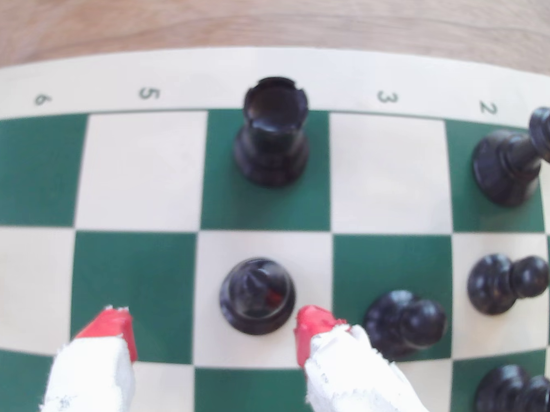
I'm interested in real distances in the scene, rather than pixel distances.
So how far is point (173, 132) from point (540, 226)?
The vector from point (173, 132) to point (540, 226) has a length of 12.3 centimeters.

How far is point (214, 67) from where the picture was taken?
Measured from the camera, point (214, 67) is 15.4 centimeters away.

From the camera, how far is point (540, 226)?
The z-distance from the camera to point (540, 226) is 14.6 centimeters.

